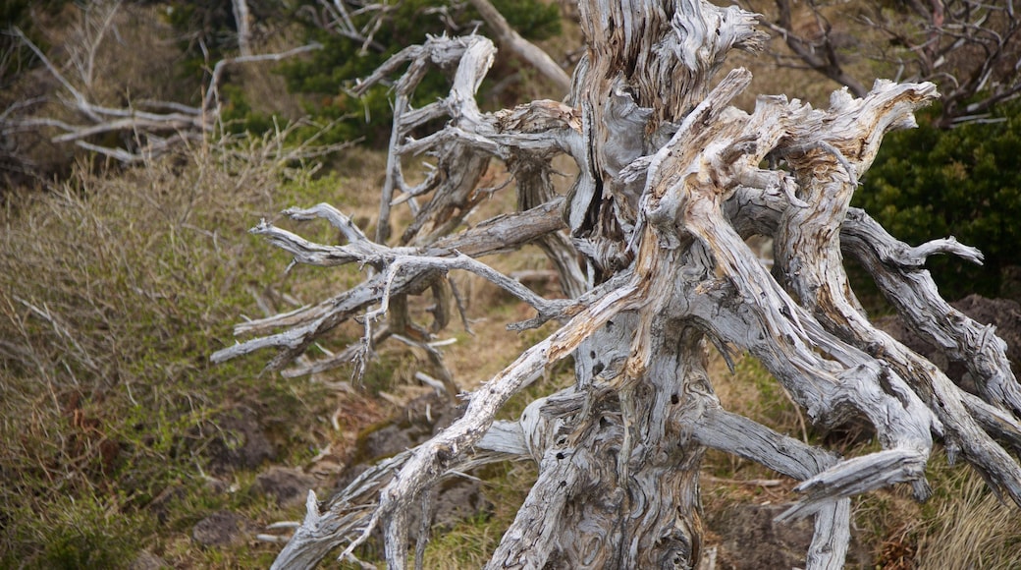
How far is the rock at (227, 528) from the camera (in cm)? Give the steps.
Edges: (192, 528), (255, 528)
Physical span ~ 39.4 cm
Span in the image = 255 - 192 = 63 px
Focal length ~ 840 px
Distance from the camera = focal length * physical span / span in the image = 840 * 39.4 / 63 = 525.3 cm
